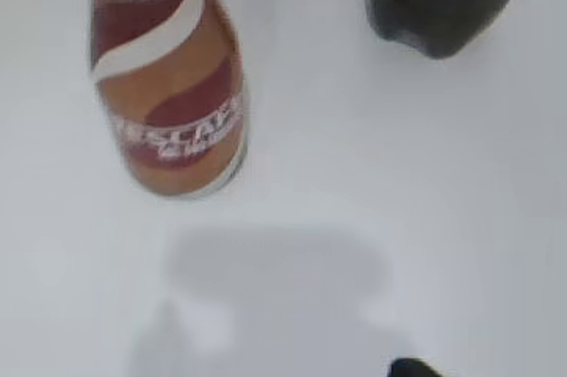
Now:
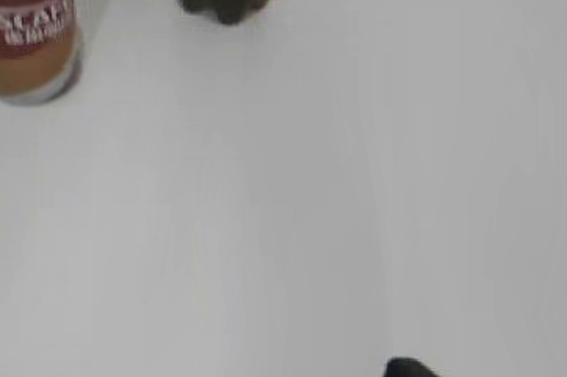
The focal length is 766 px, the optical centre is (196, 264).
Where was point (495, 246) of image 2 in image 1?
out of view
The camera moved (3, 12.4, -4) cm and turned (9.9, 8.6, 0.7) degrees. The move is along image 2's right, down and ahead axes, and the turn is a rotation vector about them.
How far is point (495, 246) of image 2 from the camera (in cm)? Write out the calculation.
Match in image 1: out of view, so can't triangulate
Depth by eye ≈ 32.6 cm
